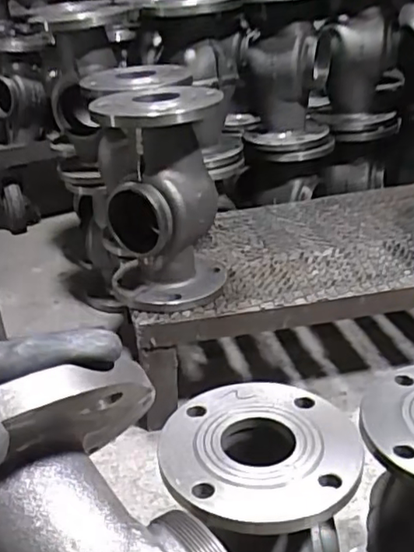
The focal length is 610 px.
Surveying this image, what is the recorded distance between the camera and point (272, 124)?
48.91 inches

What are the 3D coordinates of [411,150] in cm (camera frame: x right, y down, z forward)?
(42.6, -25.5, 139.3)

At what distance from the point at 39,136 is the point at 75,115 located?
0.521 metres

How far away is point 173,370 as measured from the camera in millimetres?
917

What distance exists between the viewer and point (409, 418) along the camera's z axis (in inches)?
21.72

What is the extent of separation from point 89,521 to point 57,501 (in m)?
0.018

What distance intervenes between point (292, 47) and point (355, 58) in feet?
0.561

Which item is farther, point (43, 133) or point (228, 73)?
point (43, 133)

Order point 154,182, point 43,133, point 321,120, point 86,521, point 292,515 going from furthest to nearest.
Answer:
1. point 43,133
2. point 321,120
3. point 154,182
4. point 292,515
5. point 86,521

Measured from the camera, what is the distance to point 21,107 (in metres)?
1.582

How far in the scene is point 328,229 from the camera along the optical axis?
1118 millimetres

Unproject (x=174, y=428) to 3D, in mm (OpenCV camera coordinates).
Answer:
(-30, 145, 565)

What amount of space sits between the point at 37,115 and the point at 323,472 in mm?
1320

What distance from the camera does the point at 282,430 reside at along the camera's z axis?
55.3 centimetres

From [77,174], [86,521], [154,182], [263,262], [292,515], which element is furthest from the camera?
[77,174]

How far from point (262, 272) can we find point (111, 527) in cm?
75.9

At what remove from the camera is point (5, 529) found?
0.256m

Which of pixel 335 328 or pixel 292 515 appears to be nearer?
pixel 292 515

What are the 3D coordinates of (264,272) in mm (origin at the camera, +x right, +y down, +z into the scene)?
(91, -2, 1002)

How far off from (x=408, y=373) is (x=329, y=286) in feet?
1.111

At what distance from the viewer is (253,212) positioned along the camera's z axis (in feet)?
3.929

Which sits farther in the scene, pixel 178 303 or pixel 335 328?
pixel 335 328

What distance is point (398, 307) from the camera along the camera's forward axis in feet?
2.976
